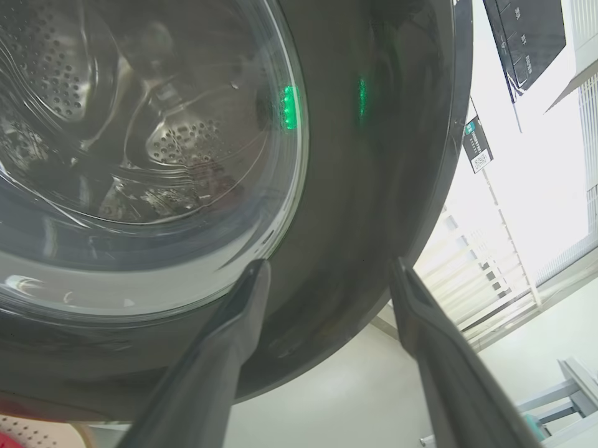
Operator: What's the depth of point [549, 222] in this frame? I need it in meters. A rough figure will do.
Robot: Depth: 1.7 m.
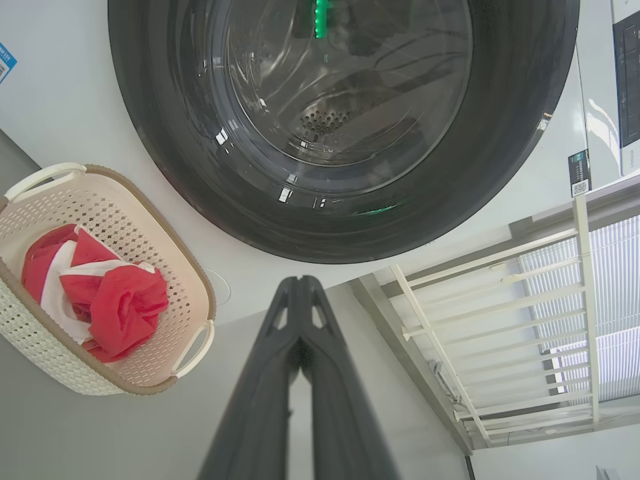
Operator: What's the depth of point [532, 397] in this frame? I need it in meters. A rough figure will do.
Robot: Depth: 2.2 m.
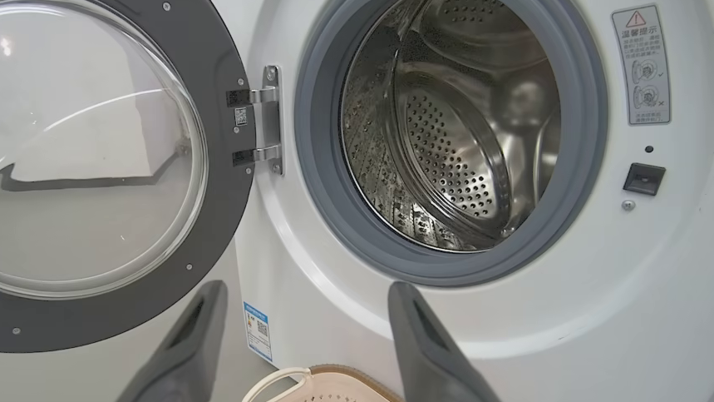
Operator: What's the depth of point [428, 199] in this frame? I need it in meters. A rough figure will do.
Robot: Depth: 0.8 m.
